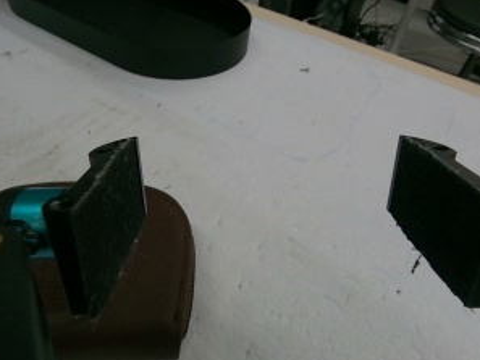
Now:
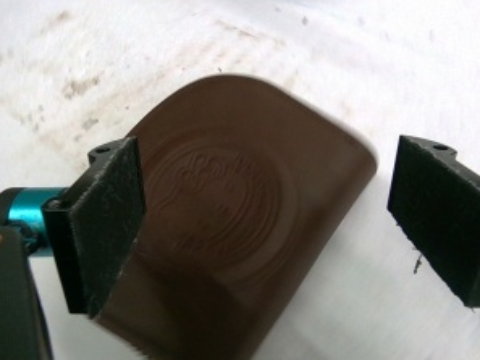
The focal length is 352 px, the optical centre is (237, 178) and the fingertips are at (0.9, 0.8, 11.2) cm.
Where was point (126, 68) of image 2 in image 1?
[12, 125]
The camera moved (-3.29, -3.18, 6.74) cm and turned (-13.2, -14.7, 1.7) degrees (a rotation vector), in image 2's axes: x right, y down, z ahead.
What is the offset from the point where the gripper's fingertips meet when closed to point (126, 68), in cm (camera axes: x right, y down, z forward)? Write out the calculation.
In image 1: (12, 125)
Lens distortion: small, but the point shifts too little to triangulate reliably
Depth ≈ 20.0 cm
Right of the camera = (x − centre x) × depth ÷ focal length = (126 − 237) × 20.0 ÷ 352 = -6.3 cm
Down from the camera = (y − centre y) × depth ÷ focal length = (68 − 178) × 20.0 ÷ 352 = -6.2 cm
Offset = (right, down, depth) − fingertips = (-6.3, -6.2, 20.0) − (0.9, 0.8, 11.2) = (-7.2, -7.0, 8.8) cm
If I closed now, would that point be between the fingertips? no
